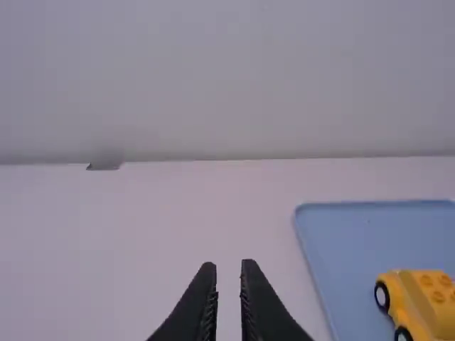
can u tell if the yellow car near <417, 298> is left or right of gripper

right

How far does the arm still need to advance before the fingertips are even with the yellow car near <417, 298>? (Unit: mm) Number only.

101

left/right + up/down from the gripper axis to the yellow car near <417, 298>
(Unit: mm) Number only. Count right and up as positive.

165, -131

